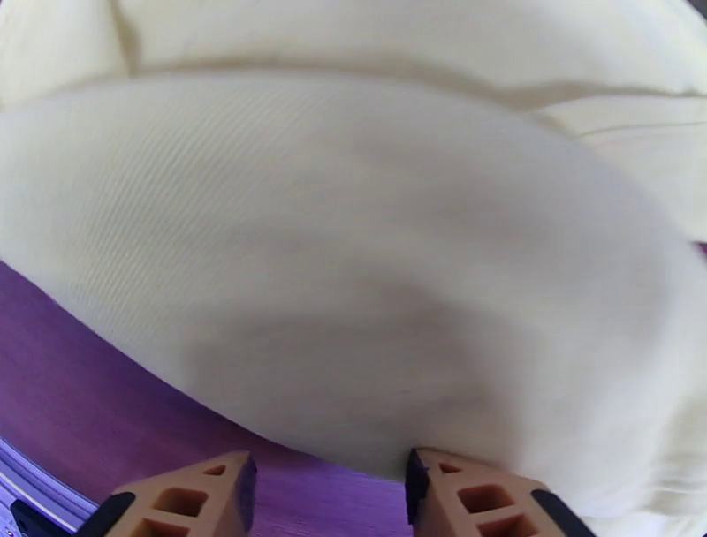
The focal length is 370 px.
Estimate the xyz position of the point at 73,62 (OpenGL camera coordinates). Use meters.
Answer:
(-0.090, 0.074, -0.084)

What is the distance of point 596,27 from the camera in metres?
0.083

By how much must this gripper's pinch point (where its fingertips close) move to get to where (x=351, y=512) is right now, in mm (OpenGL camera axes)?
(3, -34, -22)

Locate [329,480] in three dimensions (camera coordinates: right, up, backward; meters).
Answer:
(-0.002, -0.066, -0.109)

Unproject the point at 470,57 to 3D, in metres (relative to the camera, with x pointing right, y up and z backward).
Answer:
(0.039, 0.064, -0.087)

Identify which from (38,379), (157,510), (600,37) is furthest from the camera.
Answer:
(38,379)

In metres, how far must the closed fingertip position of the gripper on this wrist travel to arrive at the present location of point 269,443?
0.029

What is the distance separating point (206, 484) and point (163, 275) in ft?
0.174

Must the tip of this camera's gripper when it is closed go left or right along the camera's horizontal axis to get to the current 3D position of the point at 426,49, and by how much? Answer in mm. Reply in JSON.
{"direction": "right", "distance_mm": 23}

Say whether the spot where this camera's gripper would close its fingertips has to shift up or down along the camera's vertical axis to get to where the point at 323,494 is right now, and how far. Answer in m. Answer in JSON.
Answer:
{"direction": "down", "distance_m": 0.024}

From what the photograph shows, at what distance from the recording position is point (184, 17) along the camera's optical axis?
8.4 cm

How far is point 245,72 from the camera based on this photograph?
87 millimetres

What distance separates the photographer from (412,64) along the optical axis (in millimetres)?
88

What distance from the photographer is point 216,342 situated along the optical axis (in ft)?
0.299

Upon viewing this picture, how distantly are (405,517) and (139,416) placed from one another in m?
0.100

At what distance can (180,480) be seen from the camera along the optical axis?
72 millimetres

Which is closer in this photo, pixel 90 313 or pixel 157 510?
pixel 157 510

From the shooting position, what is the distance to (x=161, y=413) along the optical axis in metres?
0.106

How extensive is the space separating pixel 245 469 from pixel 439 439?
52mm

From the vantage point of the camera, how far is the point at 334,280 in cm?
8.9

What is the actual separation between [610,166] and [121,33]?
165 mm

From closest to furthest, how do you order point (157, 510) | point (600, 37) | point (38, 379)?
point (157, 510) → point (600, 37) → point (38, 379)

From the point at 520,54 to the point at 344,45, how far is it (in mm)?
54

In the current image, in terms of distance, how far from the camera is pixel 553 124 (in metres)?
0.089

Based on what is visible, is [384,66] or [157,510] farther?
[384,66]

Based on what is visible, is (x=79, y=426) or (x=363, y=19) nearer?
(x=363, y=19)
